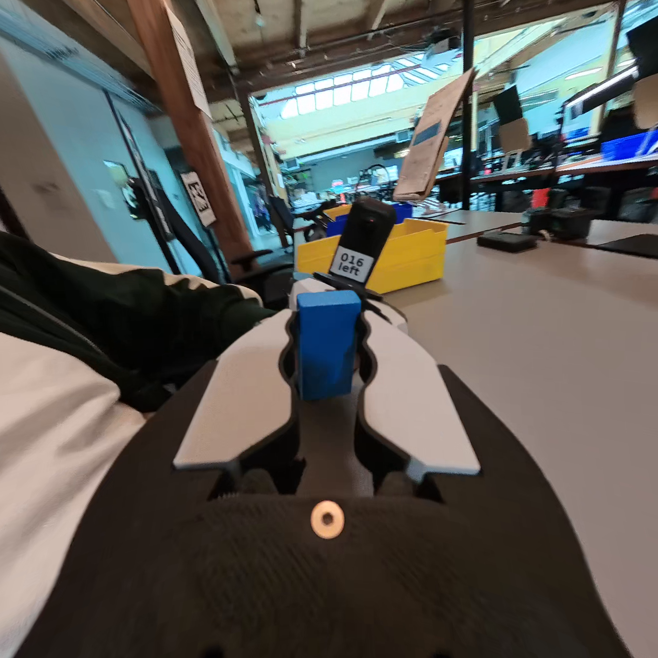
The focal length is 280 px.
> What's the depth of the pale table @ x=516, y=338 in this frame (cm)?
33.2 cm.
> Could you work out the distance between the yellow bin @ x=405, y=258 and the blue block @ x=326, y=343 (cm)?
42.4 cm.
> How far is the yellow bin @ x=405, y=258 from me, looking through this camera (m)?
0.513 m.
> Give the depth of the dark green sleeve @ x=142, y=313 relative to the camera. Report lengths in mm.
382 mm.
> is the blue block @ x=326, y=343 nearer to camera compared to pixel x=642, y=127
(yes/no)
Yes.
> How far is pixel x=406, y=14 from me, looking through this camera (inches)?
180.7 in.
